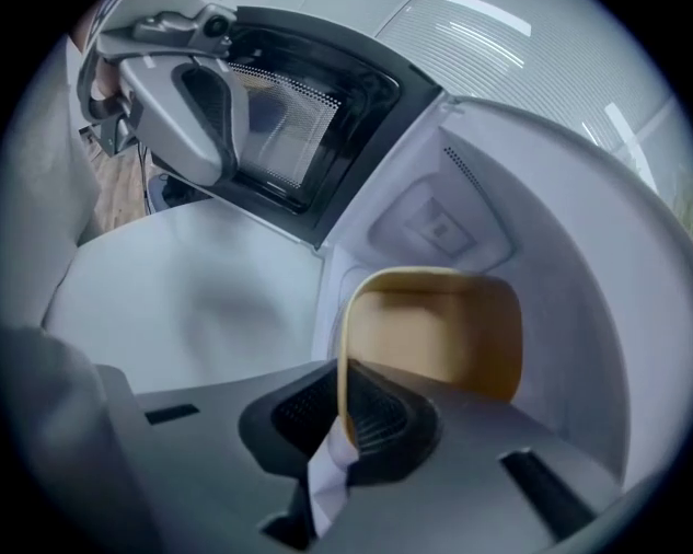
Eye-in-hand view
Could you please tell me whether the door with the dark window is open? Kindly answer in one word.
Yes
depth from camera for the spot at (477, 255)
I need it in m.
About 0.242 m.
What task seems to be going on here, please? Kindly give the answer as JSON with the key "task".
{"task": "placing a container into a microwave or taking it out"}
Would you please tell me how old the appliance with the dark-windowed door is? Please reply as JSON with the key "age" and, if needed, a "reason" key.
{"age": null, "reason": "The age of the appliance cannot be determined from the photo."}
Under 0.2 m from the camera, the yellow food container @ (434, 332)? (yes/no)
Yes.
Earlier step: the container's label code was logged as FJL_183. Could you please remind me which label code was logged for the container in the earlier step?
The label code logged for the container was FJL_183.
